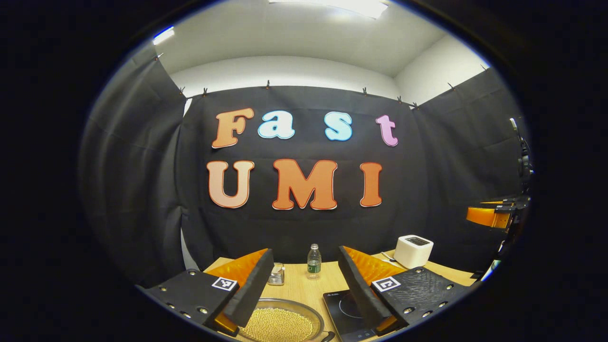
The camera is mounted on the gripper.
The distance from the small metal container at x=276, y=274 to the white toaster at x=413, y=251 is 62.8 cm.
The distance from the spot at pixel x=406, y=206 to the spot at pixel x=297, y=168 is 80.4 cm.
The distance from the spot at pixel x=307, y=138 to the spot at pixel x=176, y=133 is 100.6 cm.
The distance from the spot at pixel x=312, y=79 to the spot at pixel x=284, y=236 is 157.9 cm.
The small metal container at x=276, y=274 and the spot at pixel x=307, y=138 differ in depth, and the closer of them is the small metal container at x=276, y=274.
